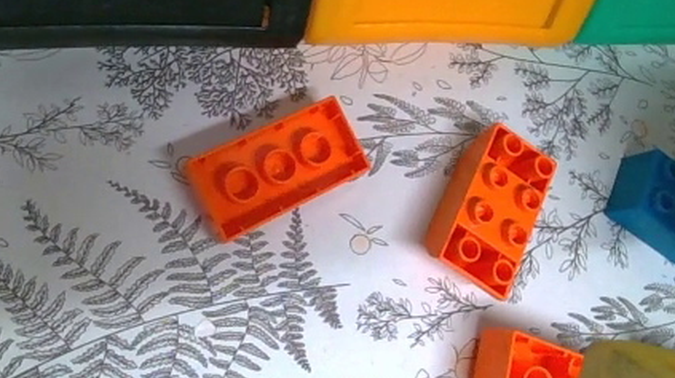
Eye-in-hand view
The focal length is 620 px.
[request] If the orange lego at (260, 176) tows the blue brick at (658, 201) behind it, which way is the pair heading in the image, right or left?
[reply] left
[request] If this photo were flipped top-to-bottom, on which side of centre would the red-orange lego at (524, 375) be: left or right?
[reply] right
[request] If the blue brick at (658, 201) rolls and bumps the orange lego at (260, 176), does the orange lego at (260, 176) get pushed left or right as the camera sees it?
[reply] left
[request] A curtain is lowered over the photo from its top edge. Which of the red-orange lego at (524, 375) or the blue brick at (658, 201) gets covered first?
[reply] the blue brick
